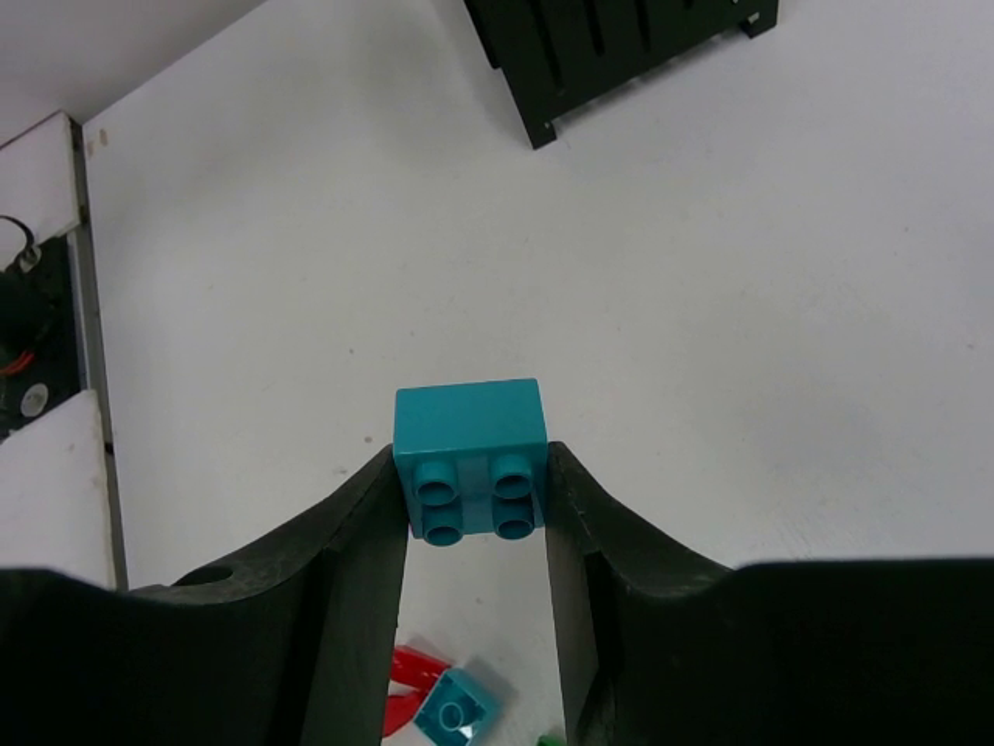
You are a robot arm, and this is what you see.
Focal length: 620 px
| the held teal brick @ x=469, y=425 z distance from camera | 5.1 in |
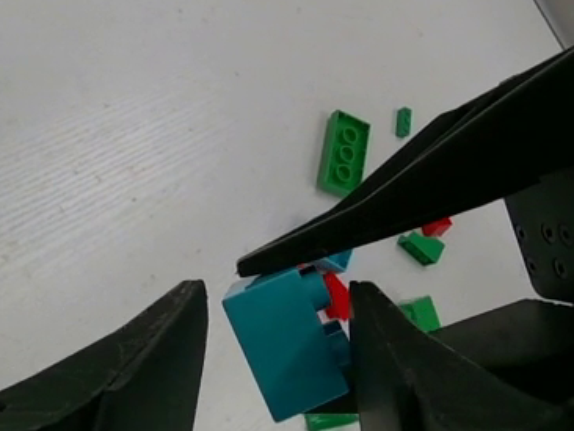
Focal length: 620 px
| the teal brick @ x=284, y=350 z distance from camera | 5.6 in |
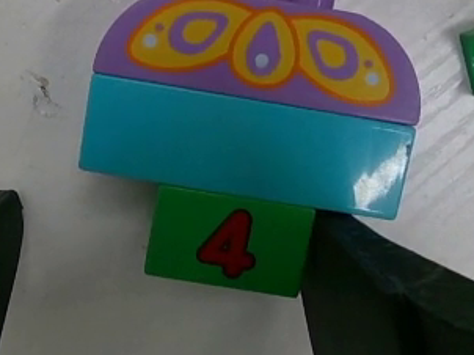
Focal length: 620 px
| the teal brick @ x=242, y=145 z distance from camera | 4.5 in |
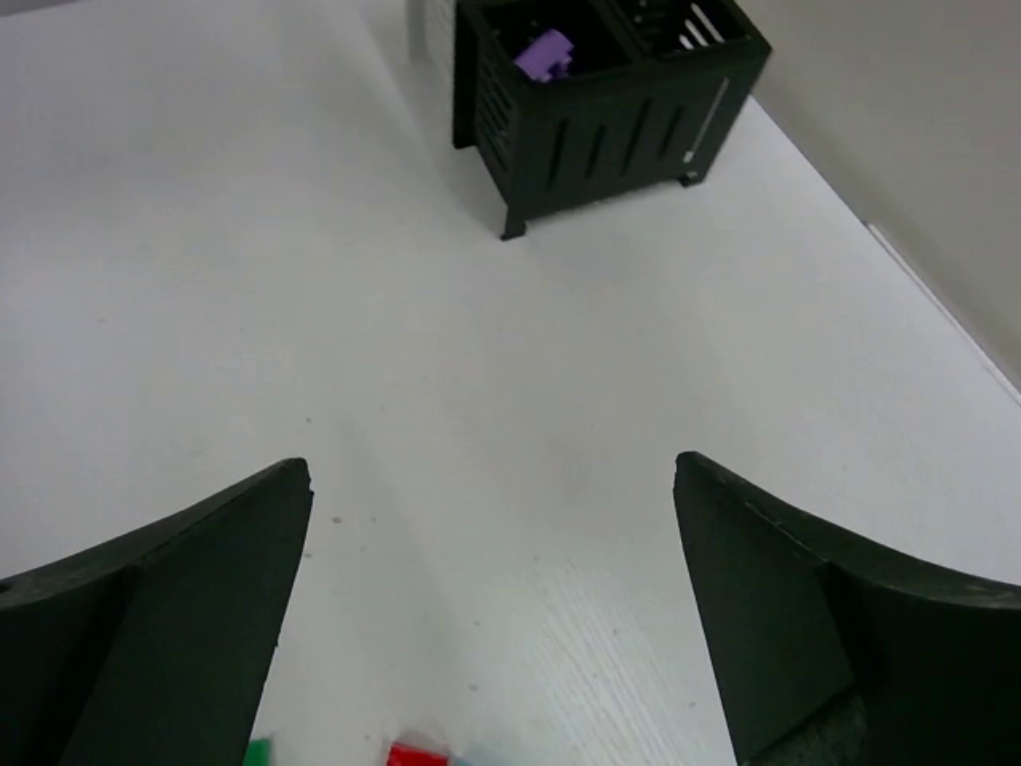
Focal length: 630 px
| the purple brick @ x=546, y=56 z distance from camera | 15.1 in |
